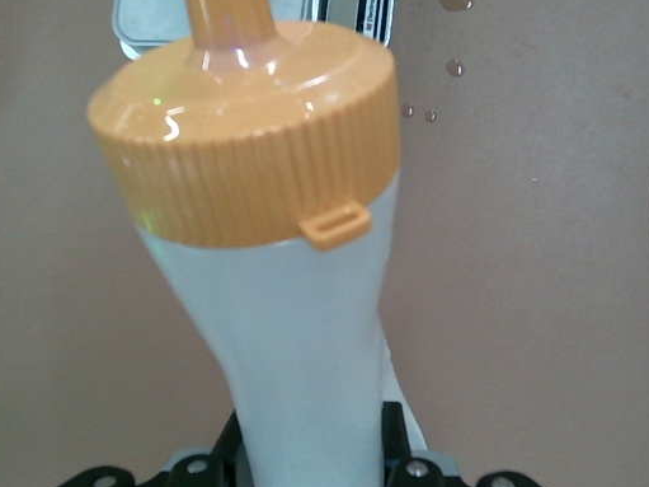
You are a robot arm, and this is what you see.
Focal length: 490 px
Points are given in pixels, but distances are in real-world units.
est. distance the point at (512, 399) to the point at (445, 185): 6 in
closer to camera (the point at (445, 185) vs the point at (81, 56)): the point at (445, 185)
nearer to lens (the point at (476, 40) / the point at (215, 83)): the point at (215, 83)
